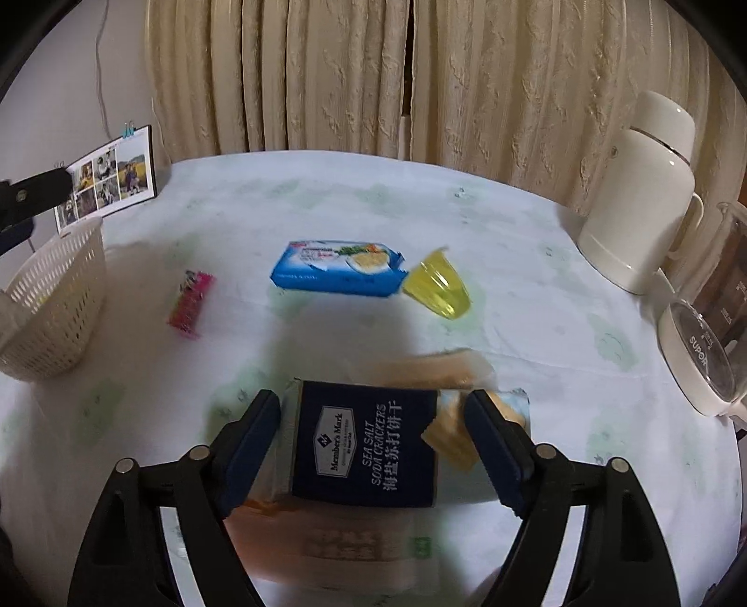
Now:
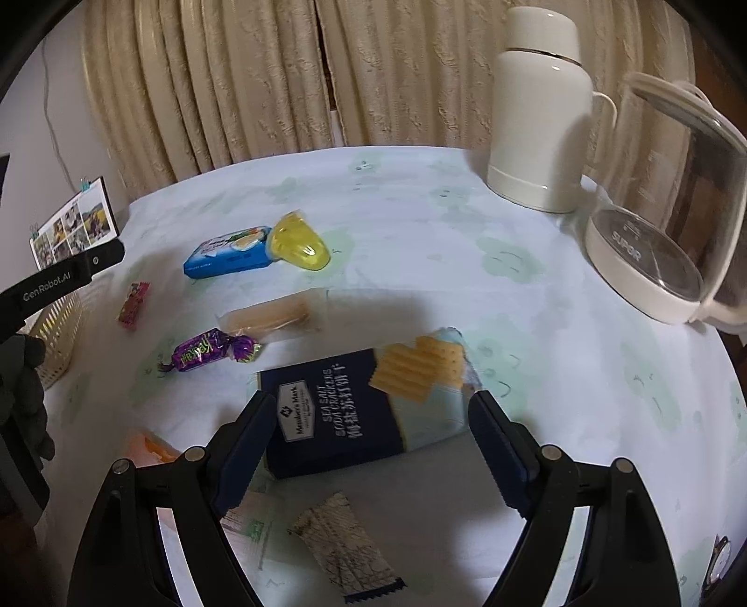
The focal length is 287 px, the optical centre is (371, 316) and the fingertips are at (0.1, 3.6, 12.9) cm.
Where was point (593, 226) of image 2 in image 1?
[671, 321]
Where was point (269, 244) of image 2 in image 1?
[408, 277]
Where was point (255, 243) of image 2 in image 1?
[385, 269]
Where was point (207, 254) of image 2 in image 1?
[313, 264]
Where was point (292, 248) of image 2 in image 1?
[432, 288]
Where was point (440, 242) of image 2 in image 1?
[560, 312]
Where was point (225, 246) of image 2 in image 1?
[339, 260]
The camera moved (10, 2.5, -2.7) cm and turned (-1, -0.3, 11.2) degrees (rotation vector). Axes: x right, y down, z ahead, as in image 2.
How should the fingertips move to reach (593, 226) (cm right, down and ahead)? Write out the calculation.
In image 1: (671, 321)
Lens distortion: too large to triangulate
Depth: about 19.0 cm
Right of the camera: about 19.8 cm
Down from the camera: about -8.1 cm
From the fingertips = (right, down, depth) - fingertips = (19.8, -8.1, 19.0) - (0.1, 3.6, 12.9) = (19.7, -11.7, 6.1) cm
Would the fingertips close on that exact spot? no
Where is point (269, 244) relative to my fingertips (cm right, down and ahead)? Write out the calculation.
In image 1: (408, 277)
Lens distortion: small
Corrected for the turn = (408, 277) rotated by (1, 0.3, -11.2) degrees = (401, 265)
Parallax in x = 401 - 269 = 132 px
Pixels from centre = 401 - 371 = 30 px
Depth = (focal length * move right - pixels from centre * move ahead) / parallax = (287 * 10 - 30 * (-2.7)) / 132 = (2870 - (-81)) / 132 = 2951 / 132 = 22.4 cm
Right of the camera: about -8.6 cm
Down from the camera: about -6.0 cm
From the fingertips = (right, down, depth) - fingertips = (-8.6, -6.0, 22.4) - (0.1, 3.6, 12.9) = (-8.7, -9.6, 9.5) cm
Would the fingertips close on that exact spot? no
